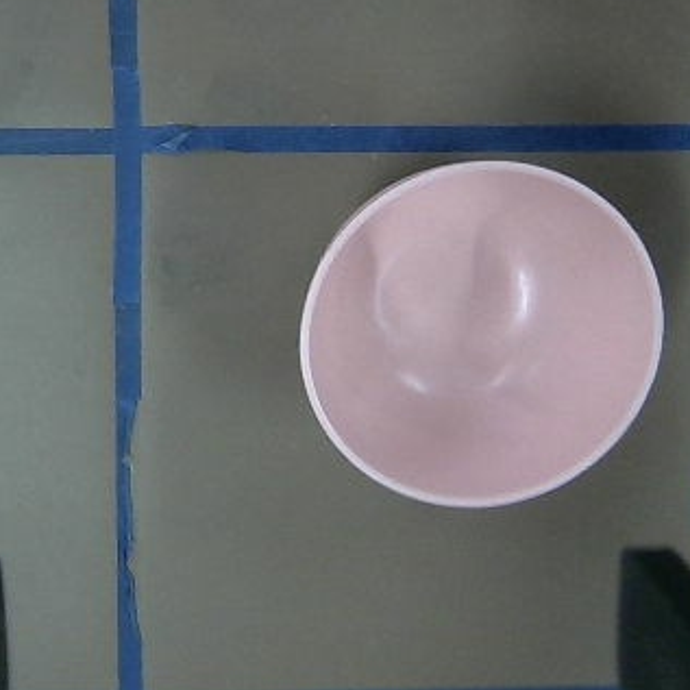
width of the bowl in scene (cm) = 12
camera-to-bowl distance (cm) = 38
